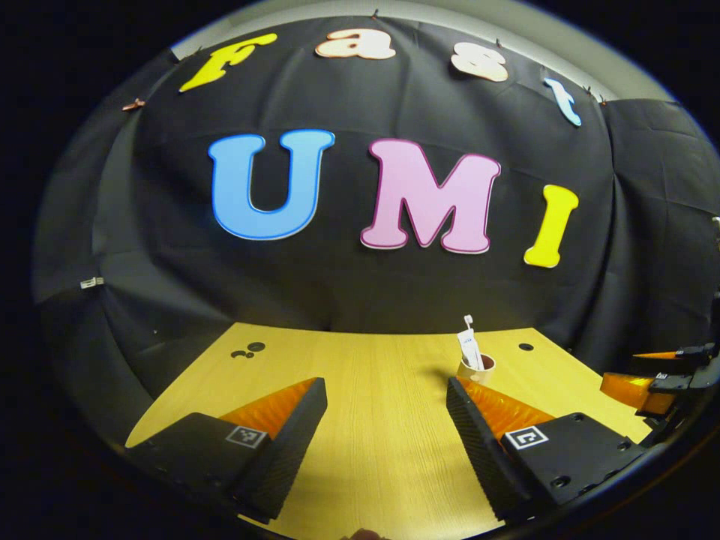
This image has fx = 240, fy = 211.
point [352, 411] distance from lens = 41cm
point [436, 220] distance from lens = 58cm
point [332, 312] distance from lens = 71cm
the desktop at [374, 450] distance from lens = 31cm
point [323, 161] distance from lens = 54cm
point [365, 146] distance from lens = 52cm
